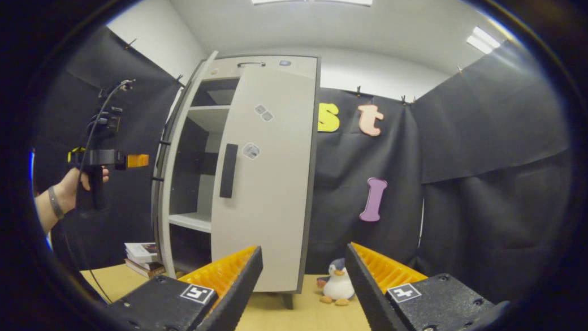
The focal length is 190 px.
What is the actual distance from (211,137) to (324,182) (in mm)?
692

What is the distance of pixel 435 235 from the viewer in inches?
30.30

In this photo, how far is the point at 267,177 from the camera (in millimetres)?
483

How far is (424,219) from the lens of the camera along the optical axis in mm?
913

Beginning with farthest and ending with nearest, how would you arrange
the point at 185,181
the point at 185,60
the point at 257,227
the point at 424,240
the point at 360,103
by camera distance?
1. the point at 185,60
2. the point at 360,103
3. the point at 424,240
4. the point at 185,181
5. the point at 257,227

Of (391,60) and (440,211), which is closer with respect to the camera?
(440,211)

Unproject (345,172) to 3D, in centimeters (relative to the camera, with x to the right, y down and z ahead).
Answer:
(31.3, 4.5, 107.4)

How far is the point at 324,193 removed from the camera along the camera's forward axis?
1056 mm

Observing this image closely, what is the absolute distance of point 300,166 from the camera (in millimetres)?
502

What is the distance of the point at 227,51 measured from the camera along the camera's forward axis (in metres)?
1.929

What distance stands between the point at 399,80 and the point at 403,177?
41.05 inches

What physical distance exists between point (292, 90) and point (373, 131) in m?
0.787

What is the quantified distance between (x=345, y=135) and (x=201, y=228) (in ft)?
3.318

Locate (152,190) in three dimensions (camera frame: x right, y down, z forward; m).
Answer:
(-0.745, 0.135, 0.727)

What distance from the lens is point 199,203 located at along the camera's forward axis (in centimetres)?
76.7

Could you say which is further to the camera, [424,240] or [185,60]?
[185,60]

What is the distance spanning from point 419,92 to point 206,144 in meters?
1.754

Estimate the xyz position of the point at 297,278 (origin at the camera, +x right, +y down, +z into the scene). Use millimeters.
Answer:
(8, 382, 443)

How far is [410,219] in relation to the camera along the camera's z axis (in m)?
0.959

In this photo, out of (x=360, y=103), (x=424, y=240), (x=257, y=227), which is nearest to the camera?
(x=257, y=227)

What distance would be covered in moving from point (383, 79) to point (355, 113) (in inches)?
22.70

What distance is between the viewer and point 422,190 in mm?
978

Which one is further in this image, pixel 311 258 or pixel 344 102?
pixel 344 102
